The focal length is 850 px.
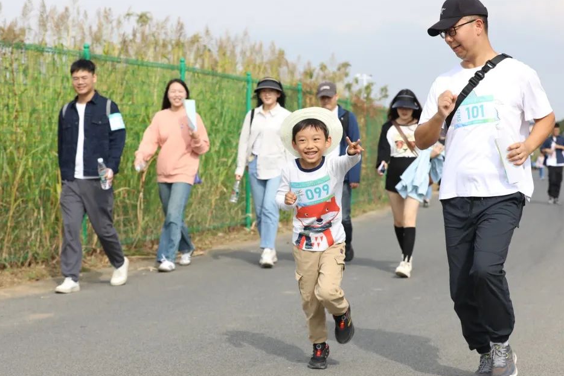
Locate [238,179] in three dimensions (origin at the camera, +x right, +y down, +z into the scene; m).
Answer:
(-0.50, -0.10, 9.92)

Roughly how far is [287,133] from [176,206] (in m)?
3.99

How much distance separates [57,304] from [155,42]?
520cm

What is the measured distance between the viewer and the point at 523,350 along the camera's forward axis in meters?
5.85

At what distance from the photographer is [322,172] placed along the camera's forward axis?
546 cm

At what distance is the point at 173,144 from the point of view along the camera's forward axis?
9358 millimetres

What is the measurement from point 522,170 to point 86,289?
4846mm

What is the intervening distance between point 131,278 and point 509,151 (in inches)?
207

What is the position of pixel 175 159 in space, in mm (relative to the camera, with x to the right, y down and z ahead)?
(-1164, -310, 9335)

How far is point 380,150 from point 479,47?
4.85 m

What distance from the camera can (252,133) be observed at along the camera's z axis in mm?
9927

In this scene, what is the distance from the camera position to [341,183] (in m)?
5.56

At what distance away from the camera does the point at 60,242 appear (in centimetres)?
922

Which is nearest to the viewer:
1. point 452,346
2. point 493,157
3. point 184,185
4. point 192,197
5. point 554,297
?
point 493,157

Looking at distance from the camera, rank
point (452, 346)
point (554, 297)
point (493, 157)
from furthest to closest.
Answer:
point (554, 297) → point (452, 346) → point (493, 157)

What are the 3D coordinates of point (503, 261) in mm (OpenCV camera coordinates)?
(1256, 418, 4853)

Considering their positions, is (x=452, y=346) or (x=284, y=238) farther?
(x=284, y=238)

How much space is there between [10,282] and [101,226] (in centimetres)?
110

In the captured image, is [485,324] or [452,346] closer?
[485,324]

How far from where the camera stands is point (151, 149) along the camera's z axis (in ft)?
30.3

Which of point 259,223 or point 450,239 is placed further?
point 259,223

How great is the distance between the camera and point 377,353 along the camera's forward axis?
5.80 meters

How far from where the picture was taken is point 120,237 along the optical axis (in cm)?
1028
